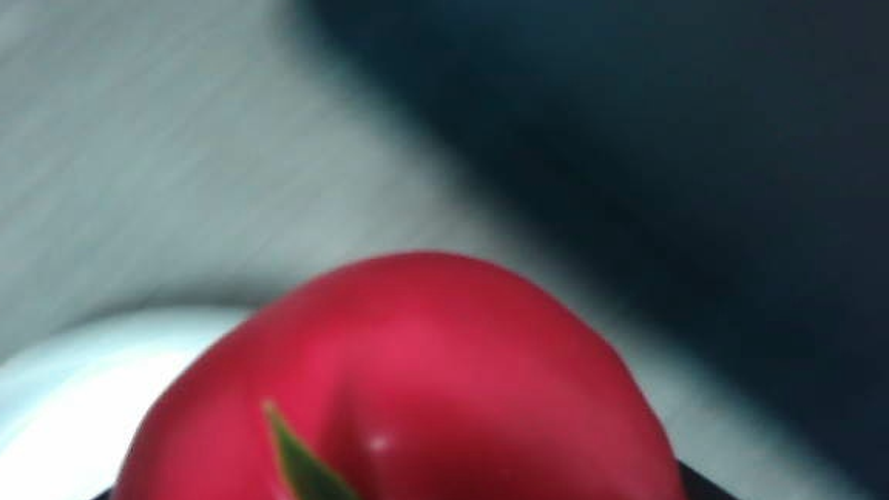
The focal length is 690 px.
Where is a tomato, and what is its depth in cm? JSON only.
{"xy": [482, 423], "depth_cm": 7.1}
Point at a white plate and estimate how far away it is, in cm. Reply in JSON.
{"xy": [33, 442], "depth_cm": 18.5}
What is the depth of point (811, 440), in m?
0.196
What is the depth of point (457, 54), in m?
0.179
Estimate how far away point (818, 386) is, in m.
0.195
